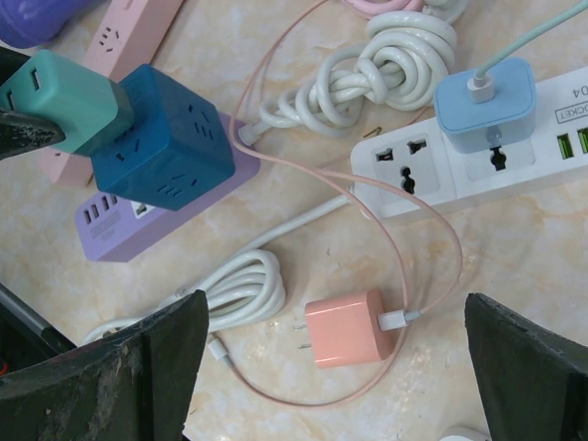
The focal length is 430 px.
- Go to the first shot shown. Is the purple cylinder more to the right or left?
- left
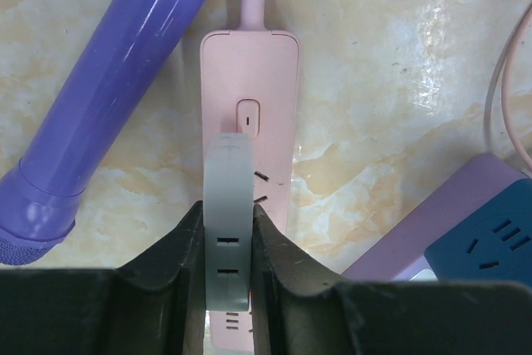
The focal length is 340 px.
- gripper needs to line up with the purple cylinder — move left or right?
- left
